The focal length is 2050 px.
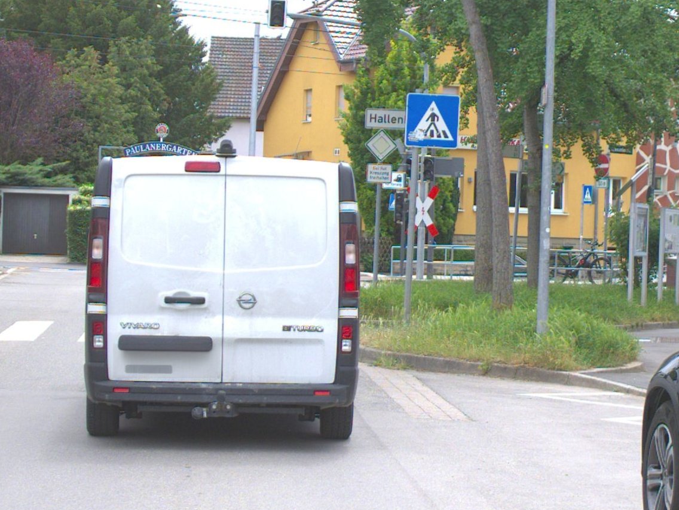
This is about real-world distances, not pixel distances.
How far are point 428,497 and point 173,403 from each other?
7.25 ft

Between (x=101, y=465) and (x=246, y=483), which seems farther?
(x=101, y=465)

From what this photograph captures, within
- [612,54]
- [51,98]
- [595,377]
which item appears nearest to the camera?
[595,377]

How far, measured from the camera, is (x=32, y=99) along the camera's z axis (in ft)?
253

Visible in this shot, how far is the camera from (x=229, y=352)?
13109 mm

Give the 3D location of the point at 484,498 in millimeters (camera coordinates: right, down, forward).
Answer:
(825, 1370, 11654)

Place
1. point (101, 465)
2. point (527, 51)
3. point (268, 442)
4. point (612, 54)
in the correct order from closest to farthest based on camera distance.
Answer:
point (101, 465), point (268, 442), point (612, 54), point (527, 51)

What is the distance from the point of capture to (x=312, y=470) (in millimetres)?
12737

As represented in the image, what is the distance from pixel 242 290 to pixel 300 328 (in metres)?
0.44

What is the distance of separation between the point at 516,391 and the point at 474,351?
1.96 metres

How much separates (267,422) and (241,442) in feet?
3.97

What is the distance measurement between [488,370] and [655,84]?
52.8ft

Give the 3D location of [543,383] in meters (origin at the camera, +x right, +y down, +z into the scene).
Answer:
(1.97, 1.24, 19.80)

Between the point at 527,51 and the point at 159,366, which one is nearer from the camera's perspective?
the point at 159,366

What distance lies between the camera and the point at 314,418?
13.1 m

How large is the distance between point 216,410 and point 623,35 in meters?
18.2

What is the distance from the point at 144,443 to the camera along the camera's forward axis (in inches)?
545

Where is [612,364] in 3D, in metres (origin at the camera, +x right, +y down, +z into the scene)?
(2.71, 1.08, 20.37)

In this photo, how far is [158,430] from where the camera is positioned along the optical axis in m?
14.6

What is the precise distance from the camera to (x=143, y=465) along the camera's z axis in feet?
41.7

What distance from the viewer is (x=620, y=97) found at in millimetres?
34315

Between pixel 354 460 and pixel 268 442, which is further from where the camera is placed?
pixel 268 442

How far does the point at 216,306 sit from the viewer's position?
12960 mm
